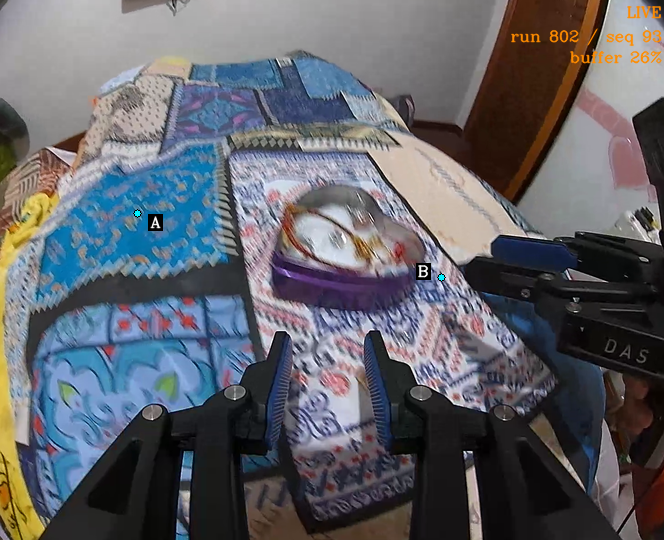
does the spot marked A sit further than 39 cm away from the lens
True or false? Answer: false
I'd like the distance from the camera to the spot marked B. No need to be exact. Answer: 21 cm
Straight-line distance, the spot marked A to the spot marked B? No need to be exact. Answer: 27 cm
